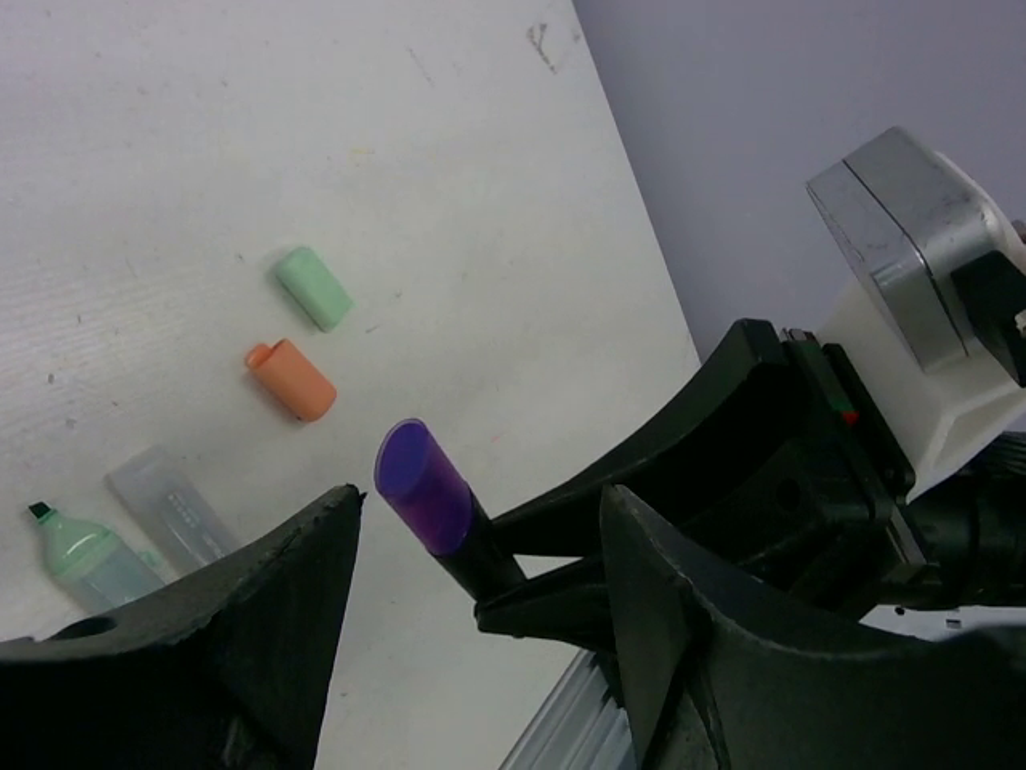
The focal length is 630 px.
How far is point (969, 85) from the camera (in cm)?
52.2
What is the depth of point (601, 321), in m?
0.556
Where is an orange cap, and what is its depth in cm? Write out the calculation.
Position in the image: (282, 369)
Edges: (258, 345), (325, 412)
Apparent size = √((325 - 258)² + (412 - 345)²) = 95 px
True size ≈ 4.7 cm
Depth = focal length · true size / apparent size = 630 · 4.7 / 95 = 31.2 cm
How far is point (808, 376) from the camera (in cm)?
16.8
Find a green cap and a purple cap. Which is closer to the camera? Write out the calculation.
Green cap: at (308, 279), depth ≈ 31.9 cm
Purple cap: at (419, 482), depth ≈ 16.6 cm
Depths: 16.6 < 31.9
Answer: purple cap
